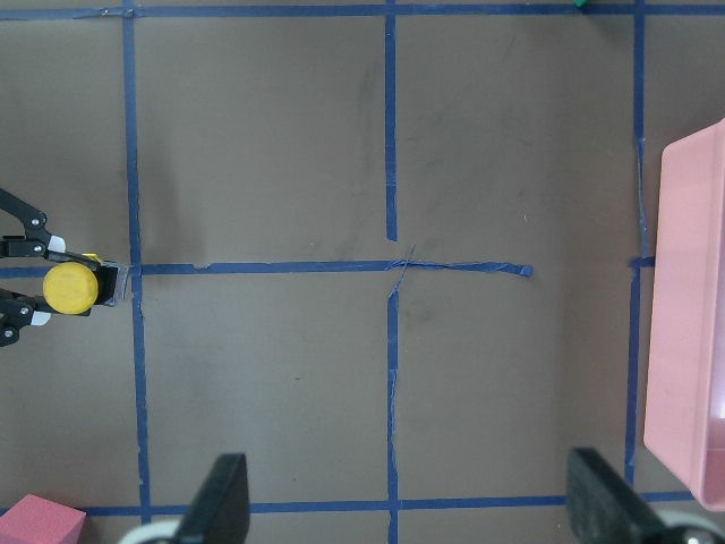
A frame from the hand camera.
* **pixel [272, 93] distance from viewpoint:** 48 centimeters
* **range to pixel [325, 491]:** 51 centimeters
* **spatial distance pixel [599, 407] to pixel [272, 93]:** 43 centimeters
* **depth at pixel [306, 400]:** 51 centimeters
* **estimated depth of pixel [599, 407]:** 51 centimeters
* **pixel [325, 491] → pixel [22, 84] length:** 48 centimeters
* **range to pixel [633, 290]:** 51 centimeters
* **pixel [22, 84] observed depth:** 48 centimeters
